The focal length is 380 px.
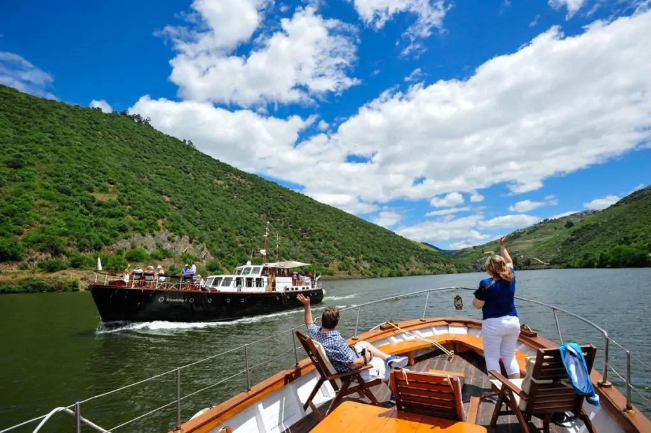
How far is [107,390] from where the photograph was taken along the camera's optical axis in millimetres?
10836

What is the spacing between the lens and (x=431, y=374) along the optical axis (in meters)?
3.10

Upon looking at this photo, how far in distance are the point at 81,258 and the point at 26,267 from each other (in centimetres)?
450

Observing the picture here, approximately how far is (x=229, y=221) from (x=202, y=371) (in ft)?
171

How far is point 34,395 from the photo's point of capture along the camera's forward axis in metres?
10.5

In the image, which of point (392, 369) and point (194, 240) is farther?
point (194, 240)

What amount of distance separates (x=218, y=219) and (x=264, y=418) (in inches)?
2379

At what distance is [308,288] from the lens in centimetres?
3102

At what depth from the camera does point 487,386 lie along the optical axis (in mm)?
5383

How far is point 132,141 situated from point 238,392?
81475 mm

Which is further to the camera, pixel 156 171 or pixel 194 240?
pixel 156 171

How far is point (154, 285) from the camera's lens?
2128 cm

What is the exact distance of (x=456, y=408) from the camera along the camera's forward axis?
306cm

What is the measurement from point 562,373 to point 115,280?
21645mm

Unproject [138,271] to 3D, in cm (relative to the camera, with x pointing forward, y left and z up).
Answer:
(2191, 1082, -318)

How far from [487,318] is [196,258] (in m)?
47.0

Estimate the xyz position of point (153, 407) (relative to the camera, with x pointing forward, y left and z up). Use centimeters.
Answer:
(955, 433, -483)

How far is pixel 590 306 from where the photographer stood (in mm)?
25672

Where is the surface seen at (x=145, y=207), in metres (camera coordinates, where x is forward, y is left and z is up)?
(52.16, 24.70, 1.18)

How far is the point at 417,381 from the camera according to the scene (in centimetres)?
317

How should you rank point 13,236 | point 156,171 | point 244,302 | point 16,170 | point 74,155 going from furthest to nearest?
1. point 156,171
2. point 74,155
3. point 16,170
4. point 13,236
5. point 244,302

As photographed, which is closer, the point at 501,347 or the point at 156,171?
the point at 501,347

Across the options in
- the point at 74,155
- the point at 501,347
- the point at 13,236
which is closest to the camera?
the point at 501,347
